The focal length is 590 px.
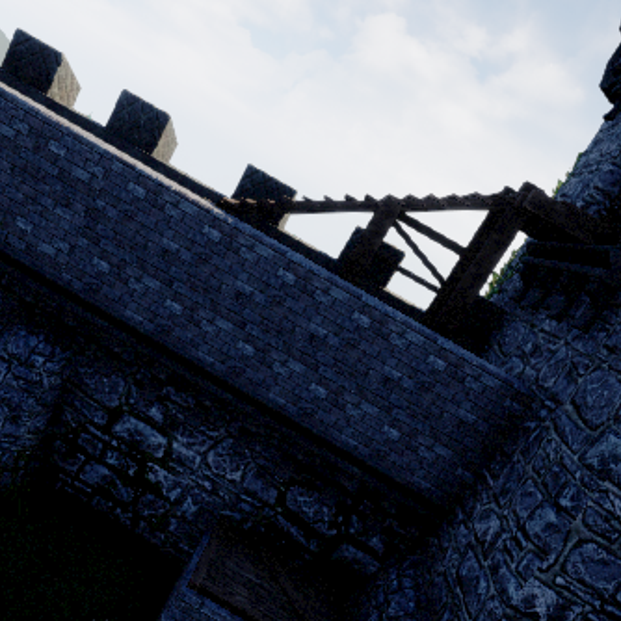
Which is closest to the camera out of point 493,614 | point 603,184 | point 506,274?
point 493,614

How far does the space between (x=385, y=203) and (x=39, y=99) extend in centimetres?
907

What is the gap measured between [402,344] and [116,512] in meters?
6.77

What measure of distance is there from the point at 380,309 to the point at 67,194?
590 cm

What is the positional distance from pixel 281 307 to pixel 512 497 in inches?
189

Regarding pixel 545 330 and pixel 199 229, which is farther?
pixel 545 330

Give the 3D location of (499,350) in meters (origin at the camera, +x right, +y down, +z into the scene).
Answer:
(4.14, 0.92, 13.45)

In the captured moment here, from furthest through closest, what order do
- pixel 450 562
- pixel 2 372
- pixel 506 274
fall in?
pixel 506 274 → pixel 2 372 → pixel 450 562

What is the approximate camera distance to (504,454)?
10221 mm

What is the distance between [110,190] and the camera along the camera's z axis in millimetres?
10446

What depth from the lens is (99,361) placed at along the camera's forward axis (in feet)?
36.9

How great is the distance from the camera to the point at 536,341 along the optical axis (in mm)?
11789

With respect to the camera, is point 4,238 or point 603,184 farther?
point 603,184

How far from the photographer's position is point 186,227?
34.3 ft

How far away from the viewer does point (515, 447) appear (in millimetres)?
9995

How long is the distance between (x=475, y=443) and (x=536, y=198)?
4.33m

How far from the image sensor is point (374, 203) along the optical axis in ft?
36.7

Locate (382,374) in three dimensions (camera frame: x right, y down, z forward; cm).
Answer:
(124, 116, 1056)

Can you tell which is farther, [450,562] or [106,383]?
[106,383]

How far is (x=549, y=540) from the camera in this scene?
25.5 ft

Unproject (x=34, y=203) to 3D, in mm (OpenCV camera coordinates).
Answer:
(-5005, -1914, 10556)

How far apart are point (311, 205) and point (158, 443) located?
5.51 m

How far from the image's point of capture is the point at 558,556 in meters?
7.65
